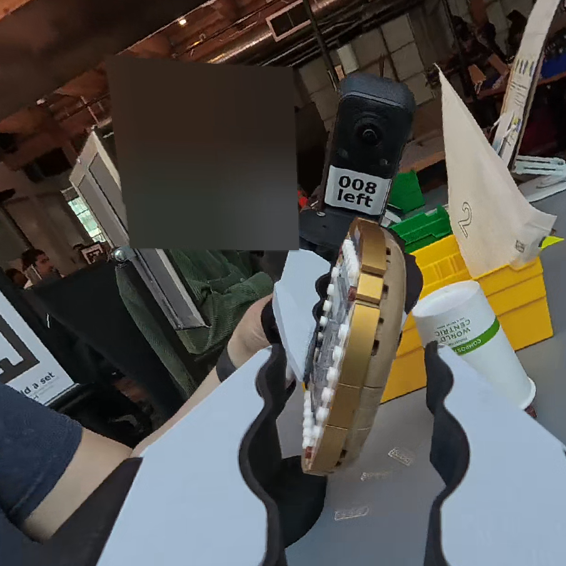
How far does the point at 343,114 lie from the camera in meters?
0.305

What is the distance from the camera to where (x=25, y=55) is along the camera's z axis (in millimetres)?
5426

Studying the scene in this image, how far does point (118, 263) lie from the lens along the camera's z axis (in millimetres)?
903

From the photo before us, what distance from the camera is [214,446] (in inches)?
3.67

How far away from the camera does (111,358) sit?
1382 mm

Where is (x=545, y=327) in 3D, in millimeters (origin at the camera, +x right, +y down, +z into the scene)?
(287, 49, 511)

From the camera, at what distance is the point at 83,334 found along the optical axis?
138.3cm

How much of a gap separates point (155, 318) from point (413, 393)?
521mm

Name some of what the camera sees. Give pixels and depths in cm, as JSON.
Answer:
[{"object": "white studs", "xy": [337, 353], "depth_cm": 16.0}, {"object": "white paper cup", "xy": [481, 341], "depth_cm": 39.3}]

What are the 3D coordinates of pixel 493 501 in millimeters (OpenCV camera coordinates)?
(34, 35, 72)

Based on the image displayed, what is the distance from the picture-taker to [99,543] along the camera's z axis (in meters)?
0.074

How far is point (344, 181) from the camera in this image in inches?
13.19
